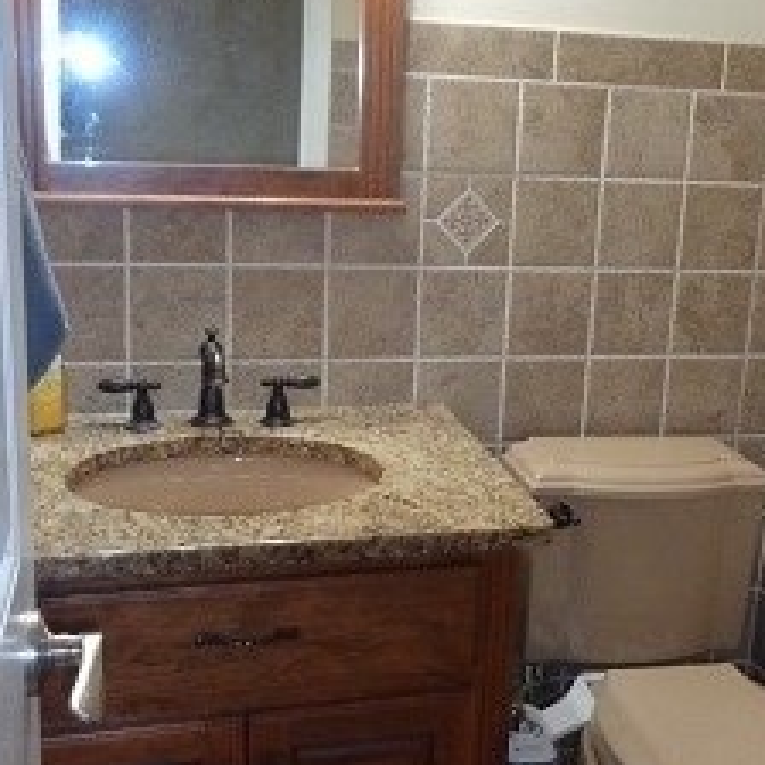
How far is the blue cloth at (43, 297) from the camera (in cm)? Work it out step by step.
Opposite edges: (26, 177), (32, 388)
Real span ≈ 22.1 cm
Span in the image = √((32 − 26)² + (388 − 177)²) = 211 px
Focal length ≈ 1220 px
Depth = focal length × real span ÷ span in the image = 1220 × 22.1 ÷ 211 = 127.8 cm
